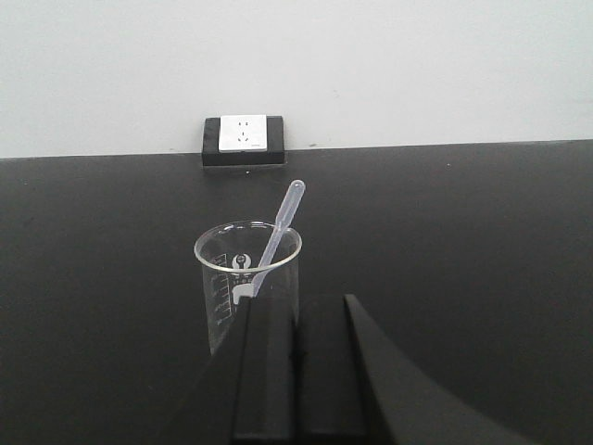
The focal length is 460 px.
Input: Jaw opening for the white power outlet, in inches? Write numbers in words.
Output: three inches
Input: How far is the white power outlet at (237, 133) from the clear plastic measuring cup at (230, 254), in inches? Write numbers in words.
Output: twenty inches
